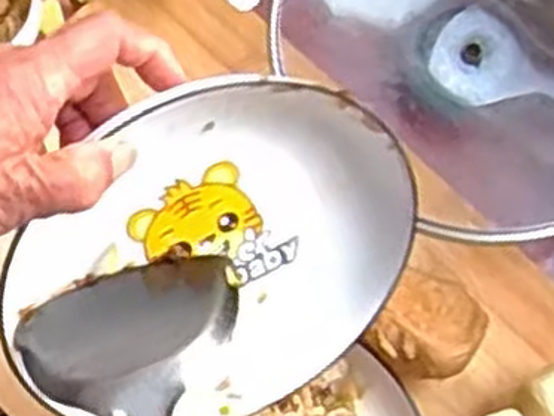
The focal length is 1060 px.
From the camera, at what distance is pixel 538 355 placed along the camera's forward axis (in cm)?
67.4

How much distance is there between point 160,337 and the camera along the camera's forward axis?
1.416 ft

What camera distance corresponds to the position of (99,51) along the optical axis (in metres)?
0.421

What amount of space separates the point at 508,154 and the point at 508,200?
3.3 centimetres

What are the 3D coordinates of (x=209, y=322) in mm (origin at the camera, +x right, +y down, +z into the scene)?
(-28, 47, 432)

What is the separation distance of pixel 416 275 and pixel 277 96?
23.3 centimetres

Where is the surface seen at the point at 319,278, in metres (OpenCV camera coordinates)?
(0.022, 0.036, 0.551)

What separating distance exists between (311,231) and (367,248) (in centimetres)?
3.0

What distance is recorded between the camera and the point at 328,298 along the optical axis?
0.554 m

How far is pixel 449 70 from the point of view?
0.705m

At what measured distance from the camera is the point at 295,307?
55.6 centimetres

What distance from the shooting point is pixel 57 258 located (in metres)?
0.470

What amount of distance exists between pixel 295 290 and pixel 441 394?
16.5cm

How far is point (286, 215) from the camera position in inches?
20.86

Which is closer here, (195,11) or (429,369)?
(429,369)

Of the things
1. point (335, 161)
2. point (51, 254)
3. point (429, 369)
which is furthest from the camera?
point (429, 369)

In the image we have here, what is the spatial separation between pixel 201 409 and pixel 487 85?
11.58 inches

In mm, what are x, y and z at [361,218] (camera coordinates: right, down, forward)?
(42, 5, 540)

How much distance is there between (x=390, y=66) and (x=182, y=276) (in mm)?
302

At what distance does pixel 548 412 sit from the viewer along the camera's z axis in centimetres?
61.9

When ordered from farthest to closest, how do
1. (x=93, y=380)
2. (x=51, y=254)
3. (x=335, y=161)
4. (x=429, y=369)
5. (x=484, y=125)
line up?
(x=484, y=125) > (x=429, y=369) > (x=335, y=161) > (x=51, y=254) > (x=93, y=380)

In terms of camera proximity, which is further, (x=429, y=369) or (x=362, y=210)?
(x=429, y=369)
